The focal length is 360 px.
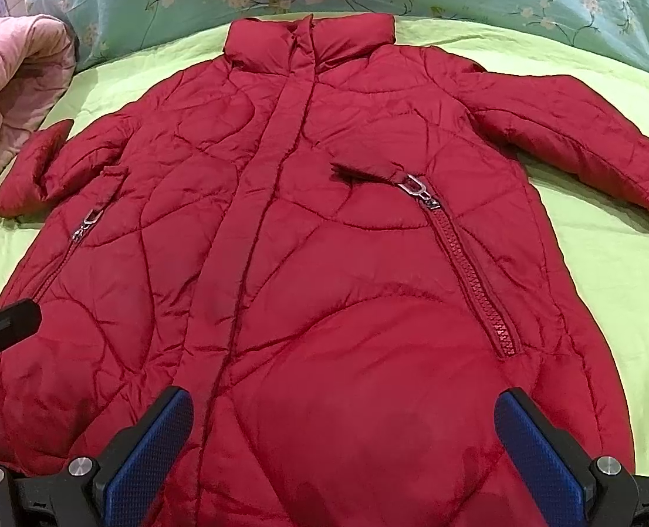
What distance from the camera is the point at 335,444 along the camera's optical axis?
0.134 metres

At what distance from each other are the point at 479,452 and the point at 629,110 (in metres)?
0.555

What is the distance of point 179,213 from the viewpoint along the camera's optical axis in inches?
11.23

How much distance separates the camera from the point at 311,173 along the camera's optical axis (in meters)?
0.293

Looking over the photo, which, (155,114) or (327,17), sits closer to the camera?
(155,114)

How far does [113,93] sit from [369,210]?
0.580 metres

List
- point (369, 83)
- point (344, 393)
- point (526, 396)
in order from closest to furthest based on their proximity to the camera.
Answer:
point (526, 396) < point (344, 393) < point (369, 83)

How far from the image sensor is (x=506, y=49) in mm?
459

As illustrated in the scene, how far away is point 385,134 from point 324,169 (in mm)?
70

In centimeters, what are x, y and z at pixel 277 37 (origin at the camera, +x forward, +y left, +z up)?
(45.8, 7.2, 33.4)

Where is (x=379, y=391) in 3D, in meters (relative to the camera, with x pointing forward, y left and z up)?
(0.144, -0.023, -0.054)

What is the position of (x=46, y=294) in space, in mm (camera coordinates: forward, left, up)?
(255, 252, -24)

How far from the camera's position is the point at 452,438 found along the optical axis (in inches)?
4.86

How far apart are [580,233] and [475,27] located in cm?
43.6

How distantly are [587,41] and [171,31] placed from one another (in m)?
0.783

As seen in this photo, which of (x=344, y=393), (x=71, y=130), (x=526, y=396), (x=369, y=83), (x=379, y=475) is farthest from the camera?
(x=71, y=130)

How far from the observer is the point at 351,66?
1.412 feet

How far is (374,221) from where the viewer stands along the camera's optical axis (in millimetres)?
241

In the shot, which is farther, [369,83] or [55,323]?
[369,83]

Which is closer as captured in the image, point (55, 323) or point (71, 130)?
point (55, 323)

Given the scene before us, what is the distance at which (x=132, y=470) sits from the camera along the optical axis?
0.067 meters

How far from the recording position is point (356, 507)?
11.8cm

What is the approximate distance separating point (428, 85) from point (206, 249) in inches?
11.60
